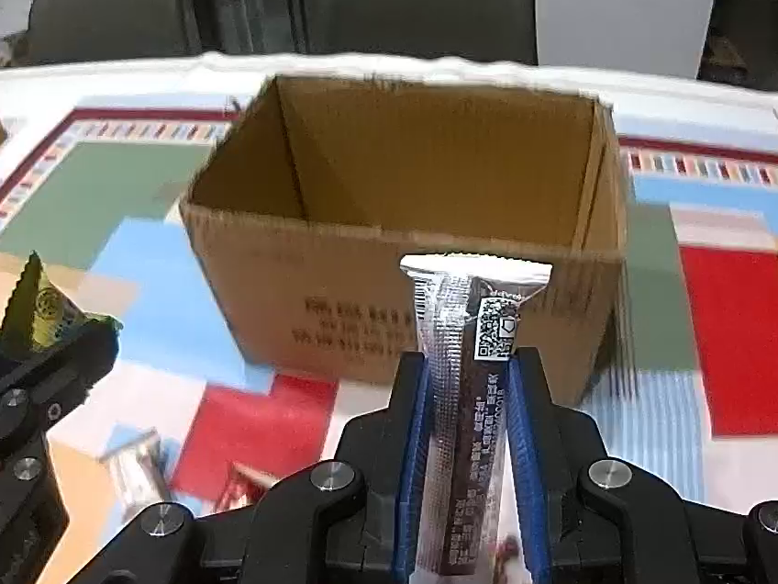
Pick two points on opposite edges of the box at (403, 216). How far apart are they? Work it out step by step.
Actual span: about 19.6 cm
Opposite edges: (386, 383), (417, 83)
Apparent span = sqrt((417 - 386)^2 + (383 - 83)^2) = 302 px
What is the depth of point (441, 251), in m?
0.26
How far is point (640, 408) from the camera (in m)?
0.35
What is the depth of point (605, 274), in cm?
25.4
